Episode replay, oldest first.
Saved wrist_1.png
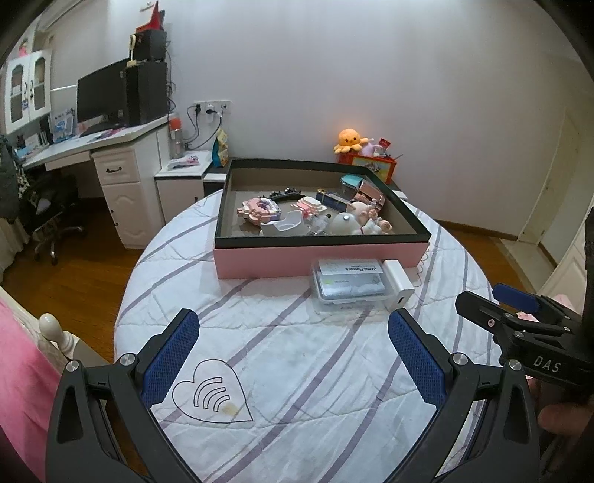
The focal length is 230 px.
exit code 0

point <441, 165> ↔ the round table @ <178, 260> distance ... 1874 millimetres
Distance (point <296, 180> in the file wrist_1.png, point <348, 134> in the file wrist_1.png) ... 975 millimetres
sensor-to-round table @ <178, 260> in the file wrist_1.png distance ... 266 millimetres
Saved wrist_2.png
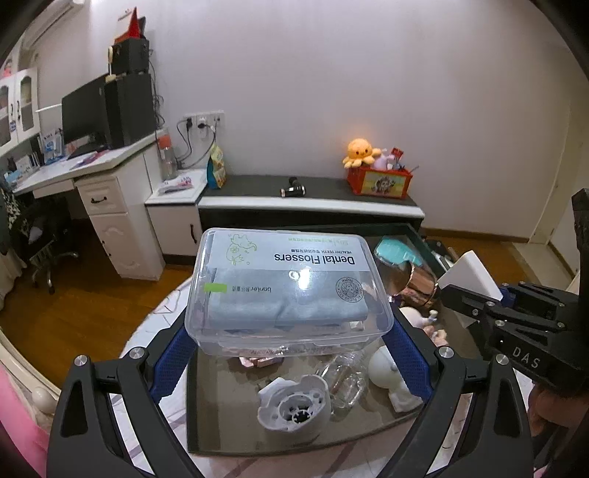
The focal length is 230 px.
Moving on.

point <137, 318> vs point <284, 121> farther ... point <284, 121>
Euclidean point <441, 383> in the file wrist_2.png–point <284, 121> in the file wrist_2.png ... 1273 millimetres
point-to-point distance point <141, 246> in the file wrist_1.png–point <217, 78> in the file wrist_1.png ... 1133 millimetres
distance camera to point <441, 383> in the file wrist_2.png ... 51 millimetres
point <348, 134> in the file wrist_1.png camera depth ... 1194 millimetres
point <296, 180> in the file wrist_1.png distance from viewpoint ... 432 millimetres
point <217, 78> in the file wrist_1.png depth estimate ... 1067 millimetres
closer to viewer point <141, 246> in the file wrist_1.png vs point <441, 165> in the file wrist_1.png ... point <141, 246> in the file wrist_1.png
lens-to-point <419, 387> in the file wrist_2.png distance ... 61 millimetres
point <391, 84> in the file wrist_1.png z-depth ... 1093 millimetres
